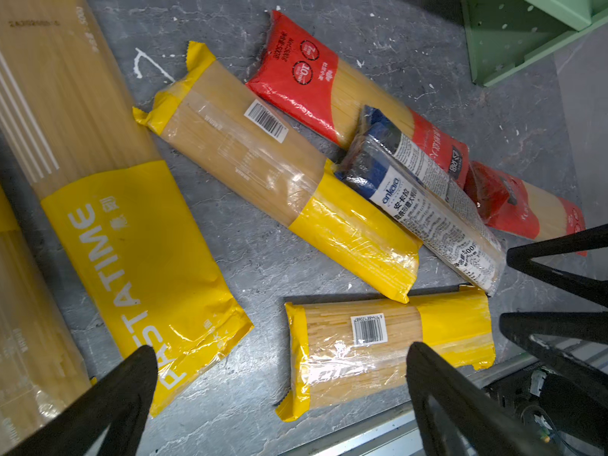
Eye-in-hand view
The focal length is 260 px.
<question>please estimate depth for the PASTATIME yellow bag @ [124, 244]
Use a full sentence.</question>
<answer>The PASTATIME yellow bag @ [124, 244] has a depth from the camera of 16.1 cm.</answer>
<question>please estimate depth for pixel [315, 307]
Use a full sentence.</question>
<answer>Pixel [315, 307] has a depth from the camera of 24.1 cm.</answer>
<question>please estimate depth for pixel [176, 311]
Use a full sentence.</question>
<answer>Pixel [176, 311] has a depth from the camera of 17.4 cm.</answer>
<question>please estimate depth for pixel [552, 392]
Use a full sentence.</question>
<answer>Pixel [552, 392] has a depth from the camera of 37.3 cm.</answer>
<question>please estimate depth for pixel [37, 248]
Use a full sentence.</question>
<answer>Pixel [37, 248] has a depth from the camera of 16.3 cm.</answer>
<question>please estimate depth for pixel [222, 316]
Use a full sentence.</question>
<answer>Pixel [222, 316] has a depth from the camera of 19.4 cm.</answer>
<question>Judging from the image, how far is pixel [37, 248] from the PASTATIME yellow bag @ [124, 244]? Use a full sentence.</question>
<answer>Taking depth into account, pixel [37, 248] and the PASTATIME yellow bag @ [124, 244] are 6.7 cm apart.</answer>
